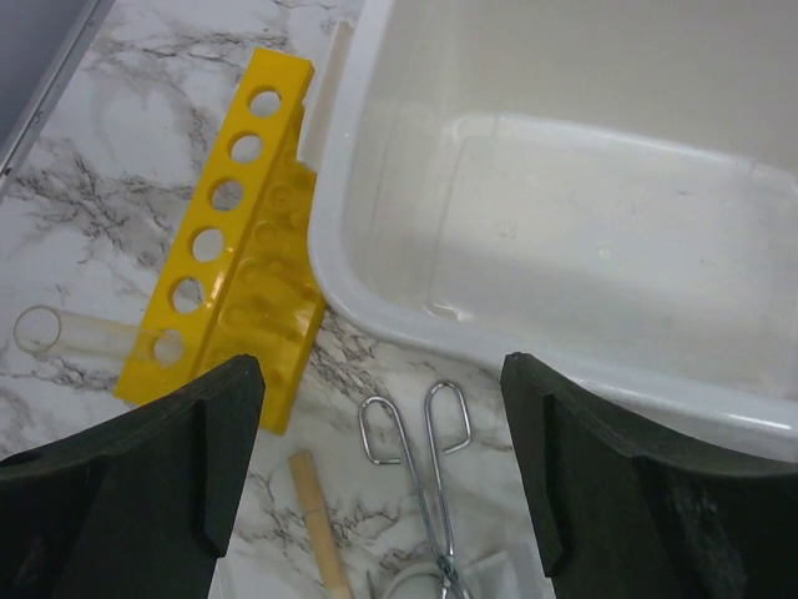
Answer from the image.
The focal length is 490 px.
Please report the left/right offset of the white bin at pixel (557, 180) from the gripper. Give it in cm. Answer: right 12.6 centimeters
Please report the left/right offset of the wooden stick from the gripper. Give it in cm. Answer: left 6.0 centimeters
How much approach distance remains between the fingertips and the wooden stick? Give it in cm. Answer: ~4.5 centimeters
